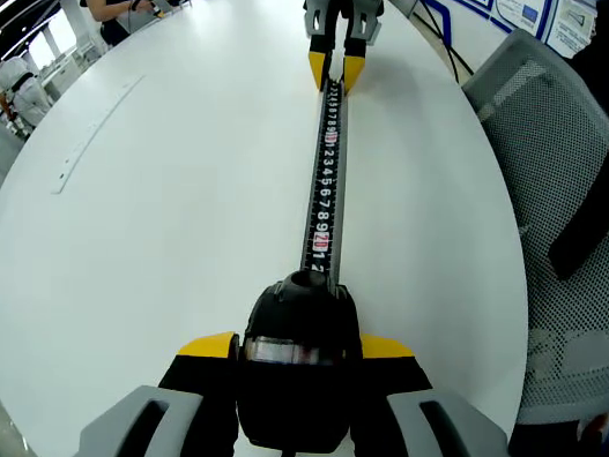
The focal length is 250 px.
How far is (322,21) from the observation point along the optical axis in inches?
8.05

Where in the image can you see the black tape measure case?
(301, 358)

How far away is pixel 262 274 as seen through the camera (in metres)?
0.177

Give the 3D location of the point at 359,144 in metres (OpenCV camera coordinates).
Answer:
(0.055, -0.082, 0.227)

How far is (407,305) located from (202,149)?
243 mm

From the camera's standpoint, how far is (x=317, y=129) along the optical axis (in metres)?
0.238

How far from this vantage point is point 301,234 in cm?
18.9

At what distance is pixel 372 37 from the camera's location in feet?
0.657

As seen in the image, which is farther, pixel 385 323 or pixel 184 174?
pixel 184 174

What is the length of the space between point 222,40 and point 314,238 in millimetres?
501

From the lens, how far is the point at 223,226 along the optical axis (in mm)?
195

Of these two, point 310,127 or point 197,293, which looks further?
point 310,127

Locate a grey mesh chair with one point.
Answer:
(570, 210)

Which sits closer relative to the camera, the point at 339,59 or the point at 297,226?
the point at 297,226

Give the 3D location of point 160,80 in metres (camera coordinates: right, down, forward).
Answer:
(-0.271, -0.277, 0.337)

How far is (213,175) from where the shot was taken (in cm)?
21.9

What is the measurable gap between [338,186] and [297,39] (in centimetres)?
36.1

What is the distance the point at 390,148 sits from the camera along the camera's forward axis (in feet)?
0.735

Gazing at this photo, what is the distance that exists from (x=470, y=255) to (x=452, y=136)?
0.144 metres
